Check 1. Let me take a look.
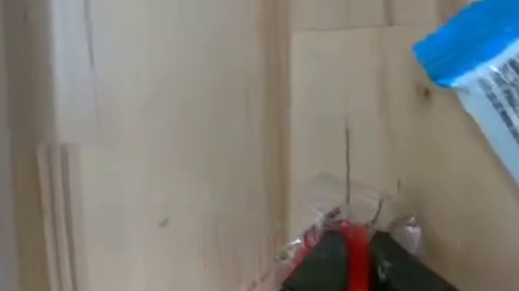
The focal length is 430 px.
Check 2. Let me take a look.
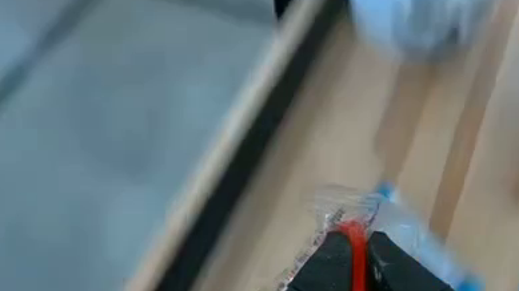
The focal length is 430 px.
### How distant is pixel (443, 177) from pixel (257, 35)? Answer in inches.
55.1in

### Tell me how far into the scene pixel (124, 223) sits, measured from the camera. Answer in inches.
51.4in

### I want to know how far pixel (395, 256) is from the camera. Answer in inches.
3.3in

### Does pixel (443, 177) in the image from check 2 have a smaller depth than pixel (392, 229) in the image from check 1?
No

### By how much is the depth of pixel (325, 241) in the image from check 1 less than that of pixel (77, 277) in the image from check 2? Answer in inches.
45.3in

